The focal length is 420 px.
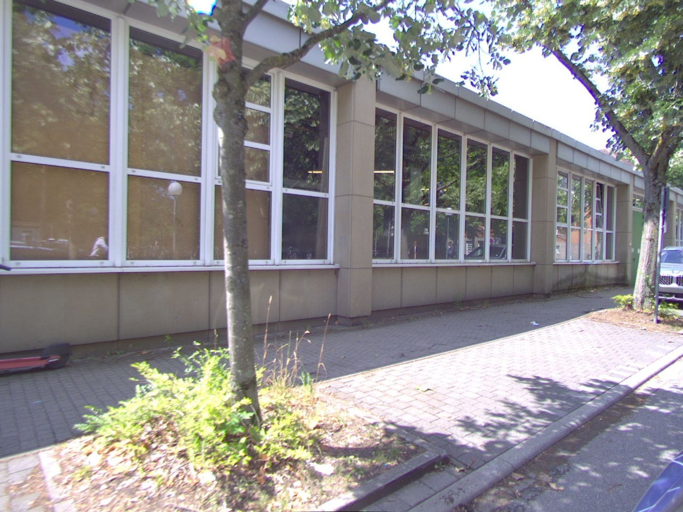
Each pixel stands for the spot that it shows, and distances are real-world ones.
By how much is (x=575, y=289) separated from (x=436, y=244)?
7.73m

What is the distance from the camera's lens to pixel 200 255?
19.9 feet

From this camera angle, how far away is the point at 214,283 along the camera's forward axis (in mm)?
6131

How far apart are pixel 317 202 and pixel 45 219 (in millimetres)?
3902

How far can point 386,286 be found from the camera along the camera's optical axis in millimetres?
8443

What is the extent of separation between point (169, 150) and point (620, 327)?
829cm

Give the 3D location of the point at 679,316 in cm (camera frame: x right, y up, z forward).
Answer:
(701, -120, 873)

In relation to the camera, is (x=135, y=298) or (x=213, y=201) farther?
(x=213, y=201)

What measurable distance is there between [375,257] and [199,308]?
3.64m

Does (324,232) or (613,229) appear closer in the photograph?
(324,232)

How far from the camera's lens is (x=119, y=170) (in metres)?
5.39

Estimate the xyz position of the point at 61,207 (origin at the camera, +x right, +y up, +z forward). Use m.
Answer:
(-3.34, 0.56, 5.08)

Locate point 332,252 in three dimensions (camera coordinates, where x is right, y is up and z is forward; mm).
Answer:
(-163, 55, 7690)

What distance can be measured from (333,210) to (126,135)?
351 centimetres

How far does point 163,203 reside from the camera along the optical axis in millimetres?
5851

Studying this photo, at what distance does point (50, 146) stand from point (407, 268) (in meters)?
6.33

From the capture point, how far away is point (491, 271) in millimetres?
10987

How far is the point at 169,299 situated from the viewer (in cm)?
564

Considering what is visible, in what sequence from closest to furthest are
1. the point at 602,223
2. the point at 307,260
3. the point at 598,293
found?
the point at 307,260
the point at 598,293
the point at 602,223

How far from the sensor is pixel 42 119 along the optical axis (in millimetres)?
4969

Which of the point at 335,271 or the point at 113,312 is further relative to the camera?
the point at 335,271

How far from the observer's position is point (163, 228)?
231 inches

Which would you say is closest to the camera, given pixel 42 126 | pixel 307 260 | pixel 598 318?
pixel 42 126
